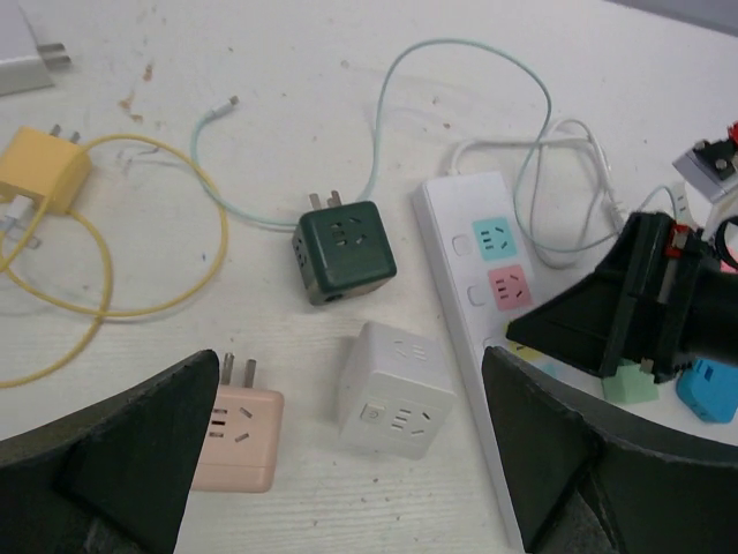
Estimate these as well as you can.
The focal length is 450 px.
1. Is the small green plug at (629, 383)'s pixel column index in the image higher than the dark green cube at (345, 252)'s?
Yes.
2. If a ripple spread out evenly in all directions from the camera, which object would it pass first, the yellow plug at (42, 167) or the blue plug at (706, 392)?
The yellow plug.
3. In a mirrored copy of this image, which would be further left, the yellow plug at (42, 167) or the pink cube adapter at (238, 438)?
The pink cube adapter.
4. Treating the picture as a map oriented with north at the top, which is further south: the dark green cube at (345, 252) or the white cube adapter at (392, 392)?
The white cube adapter.
5. Which horizontal direction in the camera image points from the small green plug at (629, 383) toward the white cube adapter at (392, 392): right or left?
Left.
6. Spin the picture a full turn in its own plane. Which side of the blue plug at (706, 392) is the yellow plug at (42, 167) on then, right or left?
Left.
